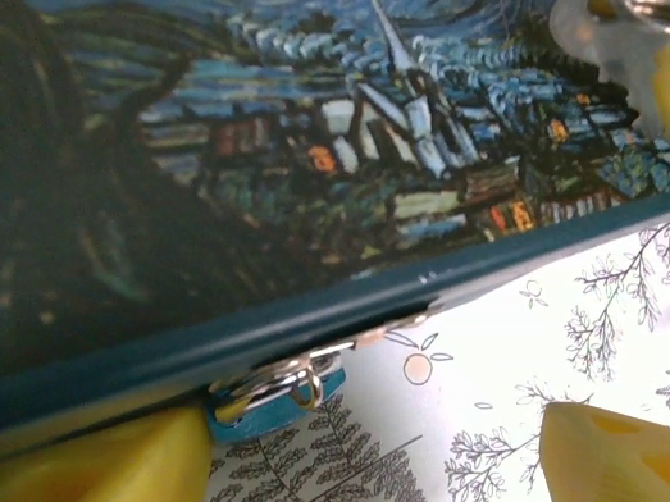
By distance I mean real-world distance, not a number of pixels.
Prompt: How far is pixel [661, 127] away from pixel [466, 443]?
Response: 8.8 cm.

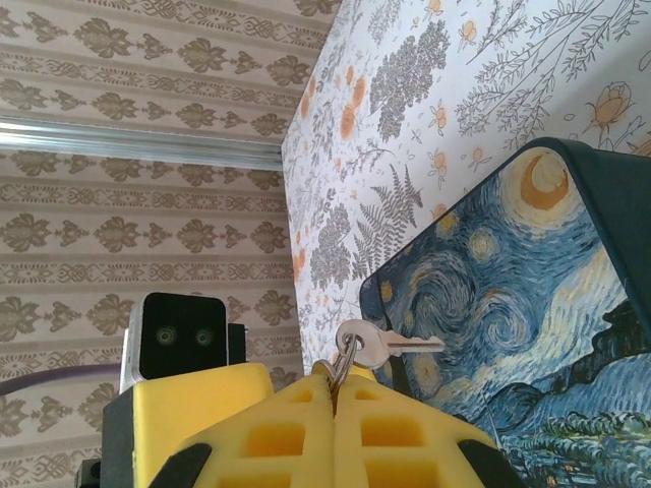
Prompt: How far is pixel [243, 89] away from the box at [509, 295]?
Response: 64.0 cm.

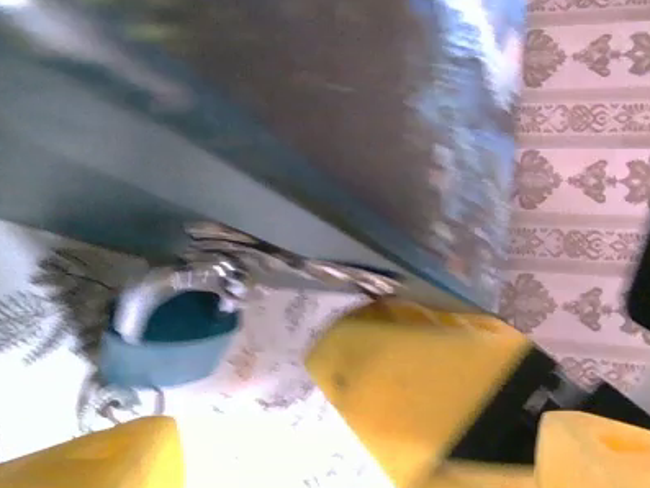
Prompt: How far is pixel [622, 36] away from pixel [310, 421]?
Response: 62.5 cm.

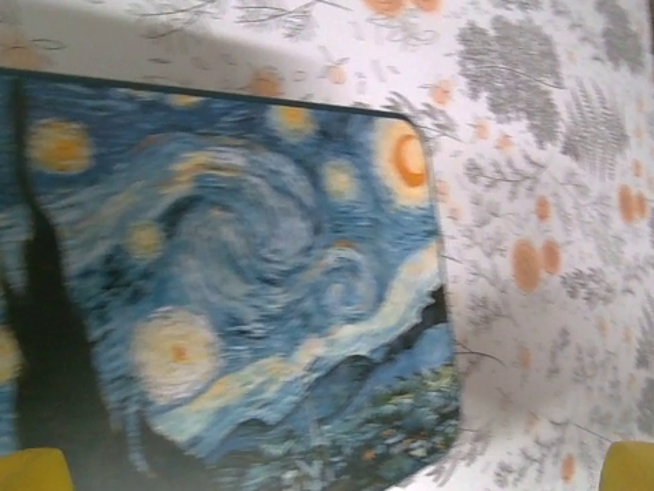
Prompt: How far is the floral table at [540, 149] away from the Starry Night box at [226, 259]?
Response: 35.5 cm.

